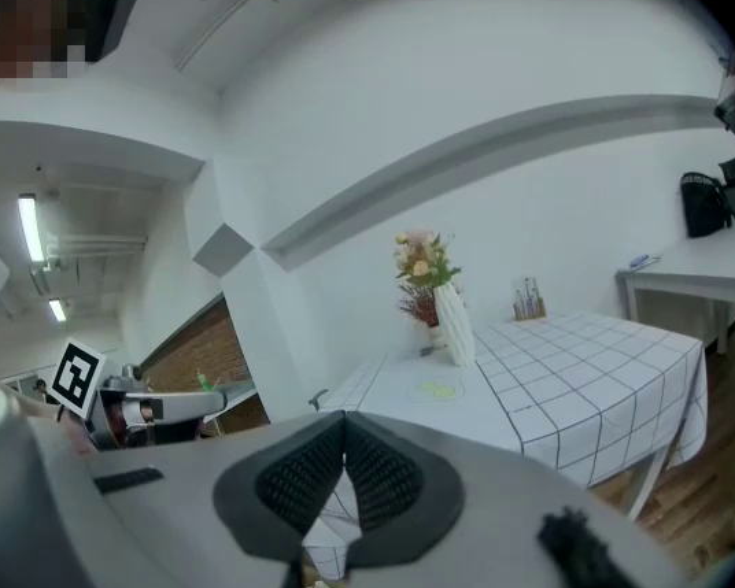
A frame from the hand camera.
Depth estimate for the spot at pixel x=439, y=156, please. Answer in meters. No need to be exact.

0.81 meters.

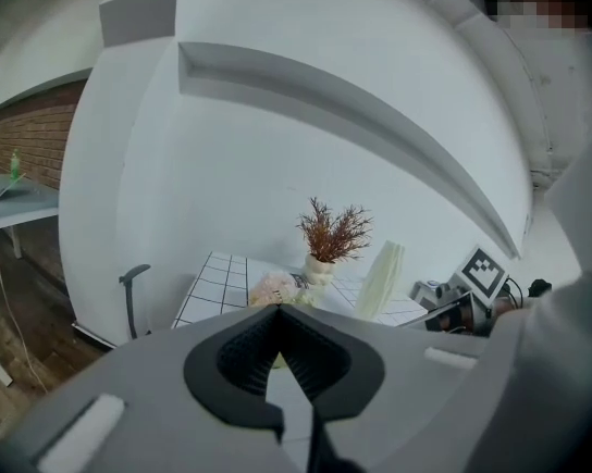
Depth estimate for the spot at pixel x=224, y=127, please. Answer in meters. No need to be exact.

0.53 meters.

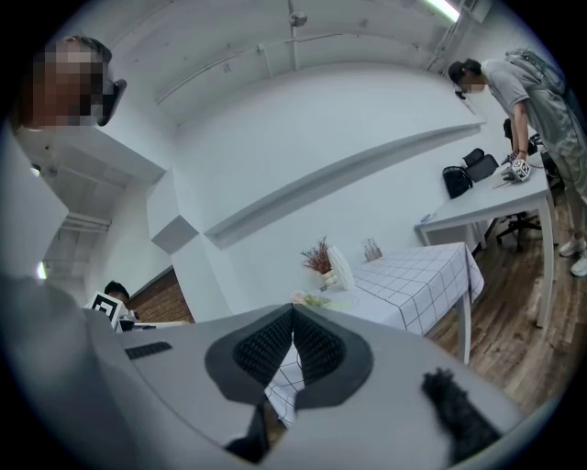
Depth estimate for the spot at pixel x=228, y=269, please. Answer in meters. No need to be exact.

1.05 meters.

